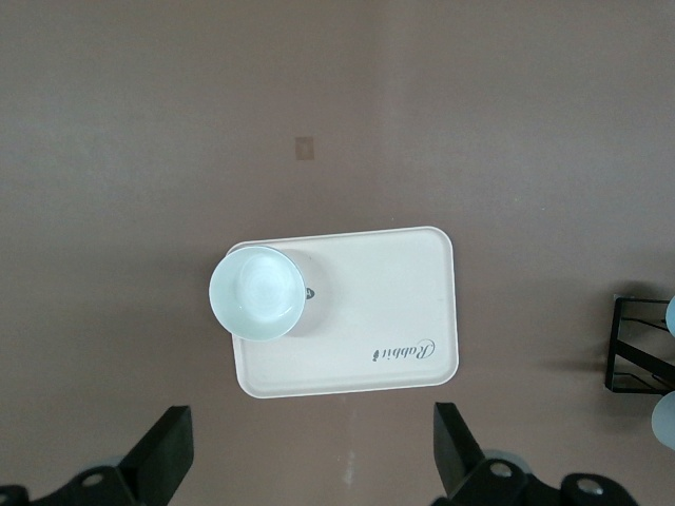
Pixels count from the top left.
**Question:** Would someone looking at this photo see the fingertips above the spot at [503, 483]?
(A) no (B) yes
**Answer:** (B)

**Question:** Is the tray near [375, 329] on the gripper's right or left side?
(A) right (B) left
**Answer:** (A)

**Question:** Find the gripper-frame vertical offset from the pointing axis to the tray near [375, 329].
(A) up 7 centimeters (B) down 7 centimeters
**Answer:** (B)

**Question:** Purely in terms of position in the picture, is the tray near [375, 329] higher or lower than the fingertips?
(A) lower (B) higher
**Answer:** (B)

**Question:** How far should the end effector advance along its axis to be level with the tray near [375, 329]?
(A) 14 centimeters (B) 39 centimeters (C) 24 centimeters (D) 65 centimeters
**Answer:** (B)

